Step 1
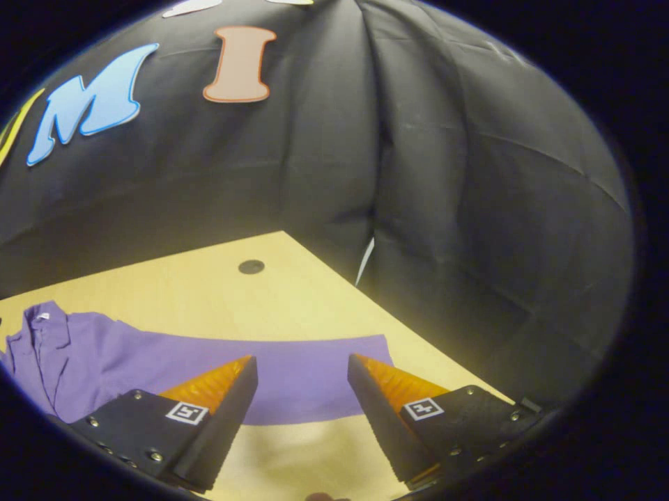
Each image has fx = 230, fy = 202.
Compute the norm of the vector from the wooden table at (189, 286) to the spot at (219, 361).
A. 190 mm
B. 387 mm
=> A
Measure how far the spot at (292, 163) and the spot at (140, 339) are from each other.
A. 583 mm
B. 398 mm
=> A
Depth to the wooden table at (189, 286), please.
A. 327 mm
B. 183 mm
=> A
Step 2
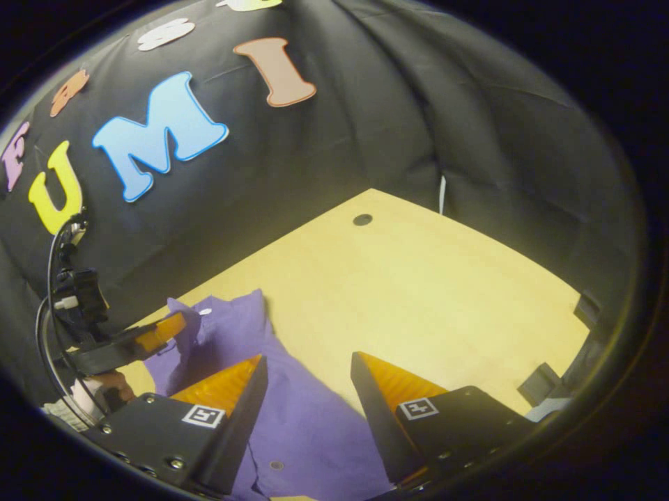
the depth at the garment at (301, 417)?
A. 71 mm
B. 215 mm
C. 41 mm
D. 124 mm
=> B
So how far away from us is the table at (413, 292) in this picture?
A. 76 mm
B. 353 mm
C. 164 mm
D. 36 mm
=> B
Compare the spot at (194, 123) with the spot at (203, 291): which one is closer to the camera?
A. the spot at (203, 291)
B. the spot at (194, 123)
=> B
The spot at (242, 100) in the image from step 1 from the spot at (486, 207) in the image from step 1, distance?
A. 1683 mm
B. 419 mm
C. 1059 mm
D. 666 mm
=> D
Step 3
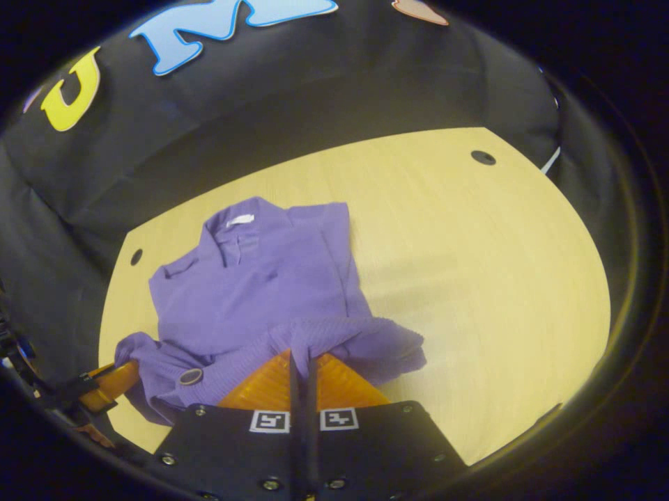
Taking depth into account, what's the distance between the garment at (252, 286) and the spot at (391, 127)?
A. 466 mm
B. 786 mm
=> A
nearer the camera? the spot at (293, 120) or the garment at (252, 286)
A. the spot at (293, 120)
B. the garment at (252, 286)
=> B
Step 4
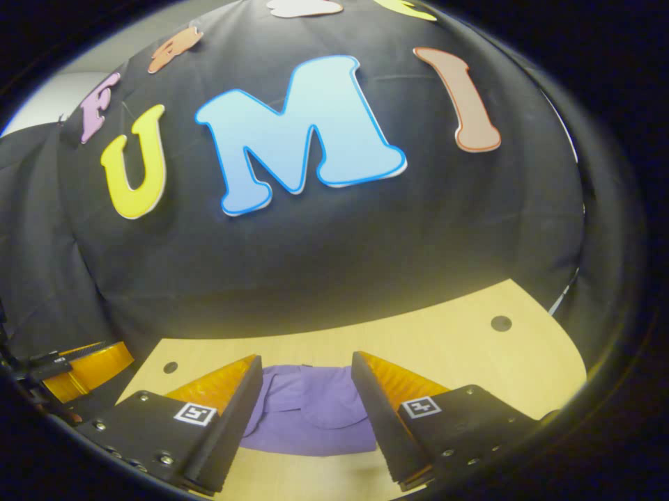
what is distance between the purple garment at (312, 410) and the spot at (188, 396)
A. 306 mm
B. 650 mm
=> A
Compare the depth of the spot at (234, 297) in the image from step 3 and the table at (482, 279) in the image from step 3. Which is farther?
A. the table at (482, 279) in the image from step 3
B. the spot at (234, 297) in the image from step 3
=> B
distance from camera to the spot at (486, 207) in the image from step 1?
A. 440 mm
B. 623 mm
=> A
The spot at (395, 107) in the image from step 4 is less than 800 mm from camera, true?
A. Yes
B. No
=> A
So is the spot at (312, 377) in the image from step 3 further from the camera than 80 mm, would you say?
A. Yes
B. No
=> A
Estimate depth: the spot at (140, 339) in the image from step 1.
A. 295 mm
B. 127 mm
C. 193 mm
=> C
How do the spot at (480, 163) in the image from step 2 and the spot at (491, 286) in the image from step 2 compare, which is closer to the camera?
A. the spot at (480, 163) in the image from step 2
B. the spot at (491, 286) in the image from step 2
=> B
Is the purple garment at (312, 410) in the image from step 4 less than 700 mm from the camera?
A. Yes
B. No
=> A
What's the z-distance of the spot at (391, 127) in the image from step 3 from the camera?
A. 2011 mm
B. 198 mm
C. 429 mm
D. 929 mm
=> C
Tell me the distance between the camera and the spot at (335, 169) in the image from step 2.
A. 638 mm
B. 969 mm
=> A
